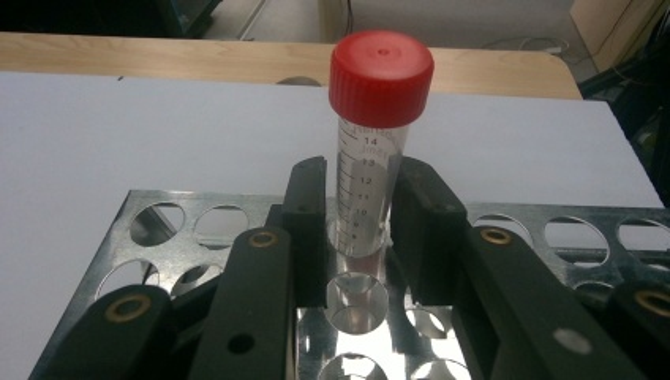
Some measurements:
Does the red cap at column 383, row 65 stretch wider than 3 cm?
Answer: No
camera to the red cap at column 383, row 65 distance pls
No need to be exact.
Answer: 2 in
